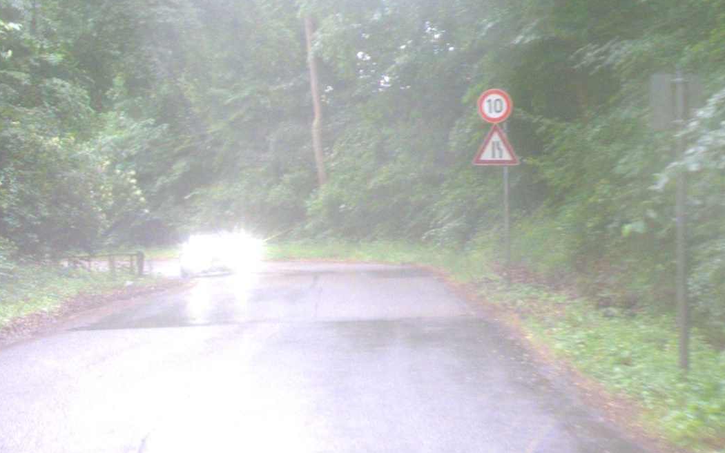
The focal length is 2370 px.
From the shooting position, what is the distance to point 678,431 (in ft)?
51.1

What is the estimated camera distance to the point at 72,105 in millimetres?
67001

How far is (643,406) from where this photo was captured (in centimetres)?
1739

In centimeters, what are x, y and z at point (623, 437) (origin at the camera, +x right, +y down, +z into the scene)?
(174, 140, 1573)

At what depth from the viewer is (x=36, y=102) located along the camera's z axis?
183ft

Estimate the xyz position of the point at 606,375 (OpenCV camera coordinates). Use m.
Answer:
(2.17, 1.32, 21.03)

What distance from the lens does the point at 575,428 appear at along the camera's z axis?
1633 centimetres

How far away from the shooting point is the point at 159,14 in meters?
63.4

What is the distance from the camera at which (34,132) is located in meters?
54.5

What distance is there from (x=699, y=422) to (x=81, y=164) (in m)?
41.6

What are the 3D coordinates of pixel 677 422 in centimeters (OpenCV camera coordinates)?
(212, 131, 1582)

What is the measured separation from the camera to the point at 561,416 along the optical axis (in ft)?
56.4

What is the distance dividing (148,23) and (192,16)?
1189 millimetres

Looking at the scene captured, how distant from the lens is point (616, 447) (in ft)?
49.2
